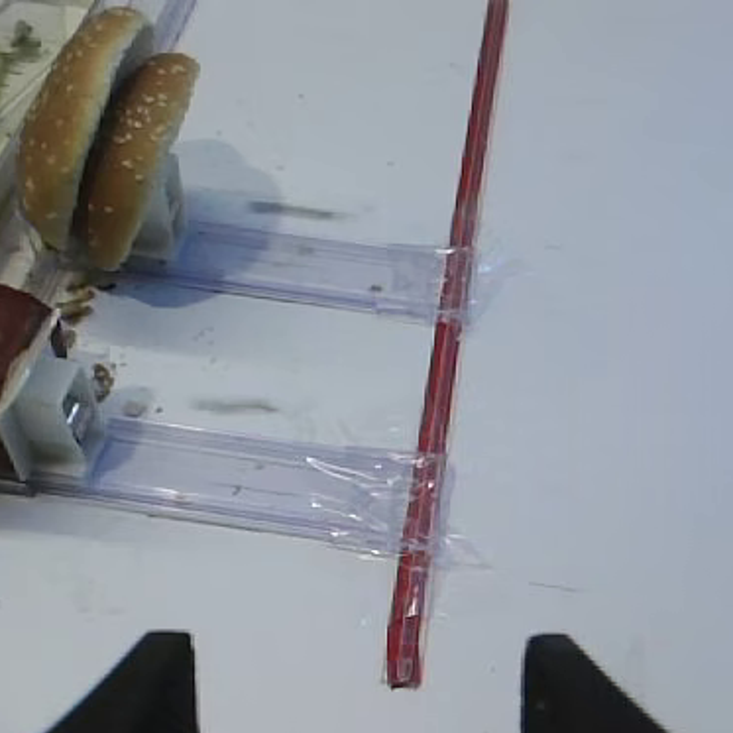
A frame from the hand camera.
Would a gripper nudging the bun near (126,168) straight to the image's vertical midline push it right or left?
Right.
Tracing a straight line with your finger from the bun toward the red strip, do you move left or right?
Right.
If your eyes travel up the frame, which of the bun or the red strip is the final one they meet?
The bun.
